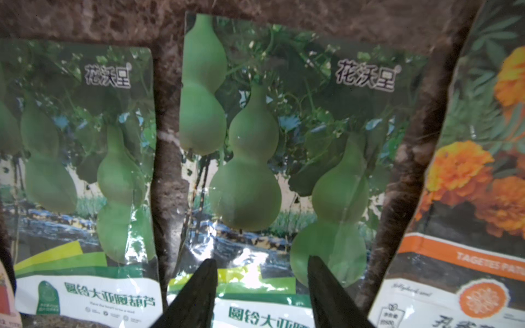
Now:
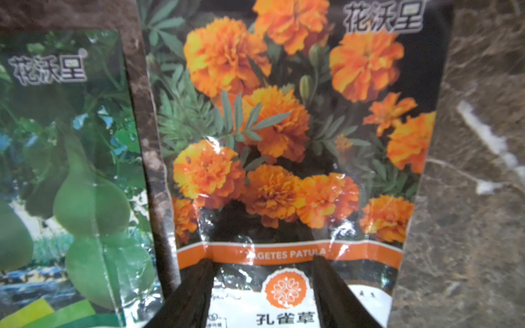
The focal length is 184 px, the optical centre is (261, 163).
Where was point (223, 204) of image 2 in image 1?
[456, 203]
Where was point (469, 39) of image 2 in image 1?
out of view
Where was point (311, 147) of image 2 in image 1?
out of view
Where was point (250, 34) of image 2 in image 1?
out of view
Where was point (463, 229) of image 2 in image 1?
out of view
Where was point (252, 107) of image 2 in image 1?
out of view
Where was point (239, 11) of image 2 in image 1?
out of view
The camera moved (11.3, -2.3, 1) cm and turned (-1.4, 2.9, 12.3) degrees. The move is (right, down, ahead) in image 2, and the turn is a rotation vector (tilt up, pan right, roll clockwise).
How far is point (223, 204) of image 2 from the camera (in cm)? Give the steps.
Same point in image 1: (456, 203)
Lens distortion: small
Corrected for the turn = (456, 203) rotated by (1.4, -2.9, -12.3) degrees = (440, 157)
Shift in x = 440 - 223 = 217 px
Pixels from centre = 440 - 261 = 179 px
Depth = (focal length * move right - pixels from centre * move ahead) / shift = (184 * 11.3 - 179 * 1) / 217 = (2079.2 - 179) / 217 = 1900.2 / 217 = 8.8 cm
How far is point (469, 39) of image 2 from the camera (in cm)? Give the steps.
Same point in image 1: out of view, so can't triangulate
Depth by eye: about 7.2 cm
